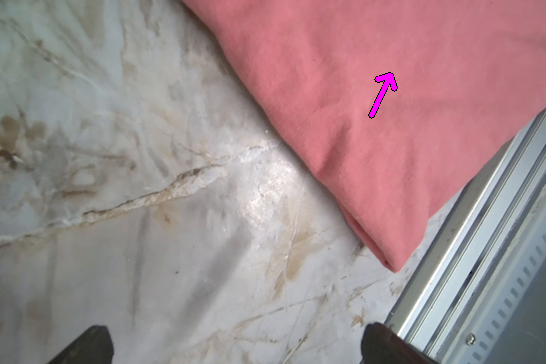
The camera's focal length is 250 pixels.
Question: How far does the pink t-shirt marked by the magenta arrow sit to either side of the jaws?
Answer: 8.0 centimetres to the right or so.

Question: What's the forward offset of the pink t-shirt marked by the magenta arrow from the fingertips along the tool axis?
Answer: 8.4 centimetres forward.

